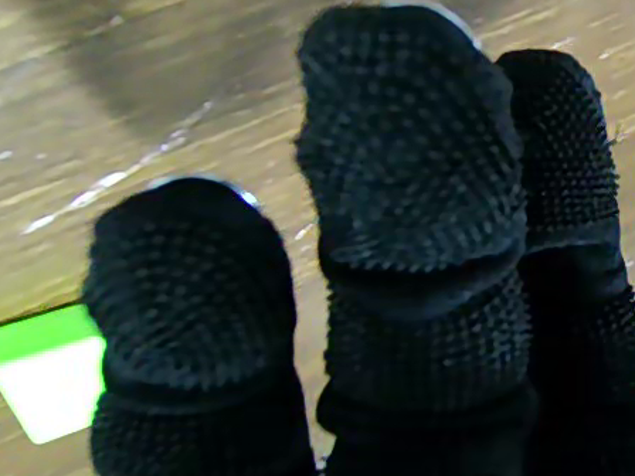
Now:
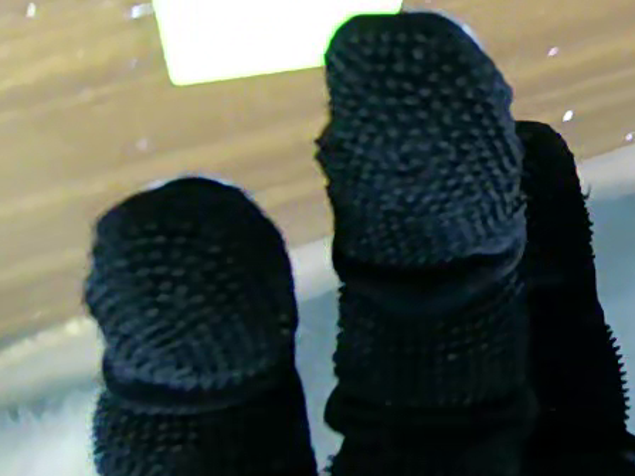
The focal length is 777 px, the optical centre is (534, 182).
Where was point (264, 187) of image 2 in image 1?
out of view
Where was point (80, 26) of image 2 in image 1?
out of view
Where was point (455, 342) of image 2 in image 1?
on the gripper
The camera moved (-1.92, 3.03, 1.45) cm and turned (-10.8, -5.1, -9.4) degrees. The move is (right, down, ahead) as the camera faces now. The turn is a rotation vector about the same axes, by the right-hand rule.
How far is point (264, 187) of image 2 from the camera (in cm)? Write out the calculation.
Match in image 1: out of view, so can't triangulate
Estimated depth: about 30.3 cm
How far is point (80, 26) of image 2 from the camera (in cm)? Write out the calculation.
Match in image 1: out of view, so can't triangulate
Estimated depth: about 16.2 cm
